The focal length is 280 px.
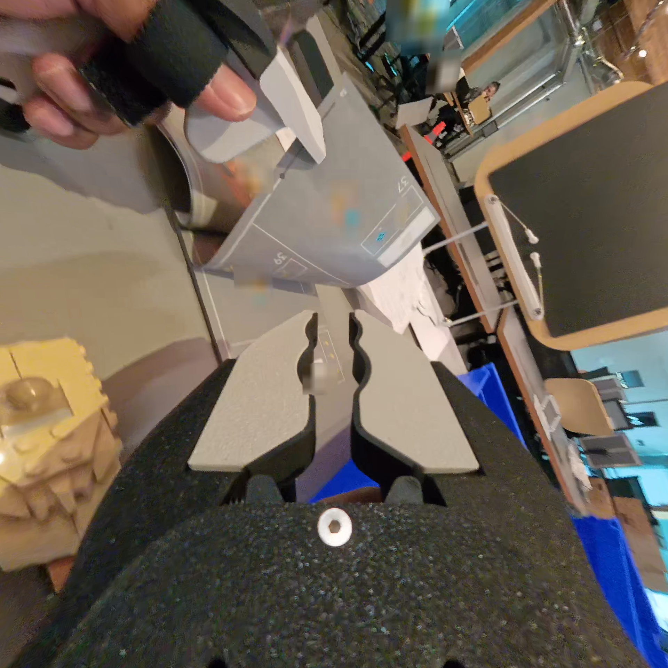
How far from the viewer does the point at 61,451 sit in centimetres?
9.0

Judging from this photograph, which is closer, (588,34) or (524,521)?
(524,521)

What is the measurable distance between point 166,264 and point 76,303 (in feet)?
0.187

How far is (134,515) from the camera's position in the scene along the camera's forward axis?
0.054 metres

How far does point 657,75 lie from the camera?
3.958m

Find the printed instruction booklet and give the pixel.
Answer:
[325, 224]

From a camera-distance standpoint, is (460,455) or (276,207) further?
(276,207)

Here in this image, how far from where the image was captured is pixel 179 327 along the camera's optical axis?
0.609 ft

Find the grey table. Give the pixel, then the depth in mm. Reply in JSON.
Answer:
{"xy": [90, 260], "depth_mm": 160}

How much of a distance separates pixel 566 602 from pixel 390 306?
1.114 feet

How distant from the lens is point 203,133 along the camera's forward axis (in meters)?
0.136

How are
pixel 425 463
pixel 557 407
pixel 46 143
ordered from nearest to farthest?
pixel 425 463, pixel 46 143, pixel 557 407

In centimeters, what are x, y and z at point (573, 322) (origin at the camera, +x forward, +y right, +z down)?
(43.7, 37.4, -1.8)

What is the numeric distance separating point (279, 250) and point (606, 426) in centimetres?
202.7

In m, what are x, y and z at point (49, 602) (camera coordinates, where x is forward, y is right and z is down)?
(0.114, -0.116, 0.109)

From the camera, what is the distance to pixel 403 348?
0.101 m

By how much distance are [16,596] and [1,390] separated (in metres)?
0.087

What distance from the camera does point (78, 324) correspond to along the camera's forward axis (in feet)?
0.485

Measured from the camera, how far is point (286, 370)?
0.296 feet
